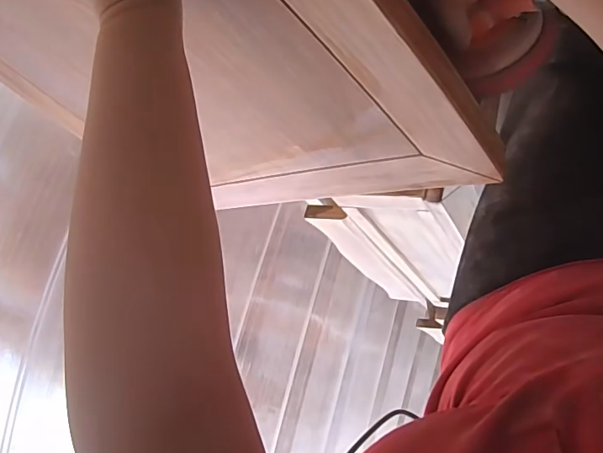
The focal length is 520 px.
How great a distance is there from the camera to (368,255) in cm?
91.8

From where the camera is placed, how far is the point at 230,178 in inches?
19.64

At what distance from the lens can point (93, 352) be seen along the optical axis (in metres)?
0.204

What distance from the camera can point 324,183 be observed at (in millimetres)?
448

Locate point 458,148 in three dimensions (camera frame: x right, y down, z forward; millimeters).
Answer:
(106, -54, 339)

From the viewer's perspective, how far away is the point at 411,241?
2.766 feet

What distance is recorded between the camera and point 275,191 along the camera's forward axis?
0.501m

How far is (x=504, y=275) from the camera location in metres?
0.472

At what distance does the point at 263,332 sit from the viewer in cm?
107.3

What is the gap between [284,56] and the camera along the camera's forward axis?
0.309 metres
